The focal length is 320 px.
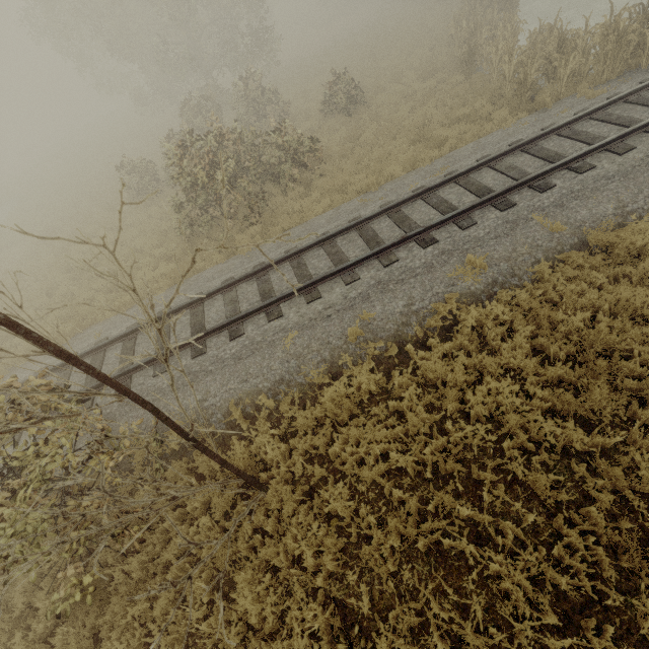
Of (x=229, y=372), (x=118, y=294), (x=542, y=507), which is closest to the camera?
(x=542, y=507)

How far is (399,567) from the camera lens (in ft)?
15.5

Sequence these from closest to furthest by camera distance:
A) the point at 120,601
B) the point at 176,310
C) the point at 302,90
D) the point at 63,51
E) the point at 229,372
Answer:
the point at 120,601
the point at 229,372
the point at 176,310
the point at 302,90
the point at 63,51

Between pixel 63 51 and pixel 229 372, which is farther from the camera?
pixel 63 51

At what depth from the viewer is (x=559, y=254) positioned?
270 inches

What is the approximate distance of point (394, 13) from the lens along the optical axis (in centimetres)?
2858

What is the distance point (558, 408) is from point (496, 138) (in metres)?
9.02

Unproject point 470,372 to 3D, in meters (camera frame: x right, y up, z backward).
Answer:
(2.64, -0.87, -5.88)

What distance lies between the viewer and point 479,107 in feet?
40.2

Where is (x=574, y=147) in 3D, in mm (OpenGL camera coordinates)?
(6548, 4635, -8500)

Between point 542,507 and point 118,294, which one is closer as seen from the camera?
point 542,507

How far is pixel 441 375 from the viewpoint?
6.17 meters

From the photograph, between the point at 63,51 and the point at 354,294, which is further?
the point at 63,51

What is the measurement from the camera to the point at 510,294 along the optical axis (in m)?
6.77

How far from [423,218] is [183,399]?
24.5 feet

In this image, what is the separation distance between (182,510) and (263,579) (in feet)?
7.42

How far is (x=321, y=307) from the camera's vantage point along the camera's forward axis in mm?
7684

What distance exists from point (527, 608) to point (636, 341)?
175 inches

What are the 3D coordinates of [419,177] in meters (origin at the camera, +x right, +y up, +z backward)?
(2.98, 4.60, -10.20)

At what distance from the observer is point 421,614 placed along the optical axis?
435 cm

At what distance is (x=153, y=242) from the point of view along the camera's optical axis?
13.3 meters

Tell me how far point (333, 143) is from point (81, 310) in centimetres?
1167
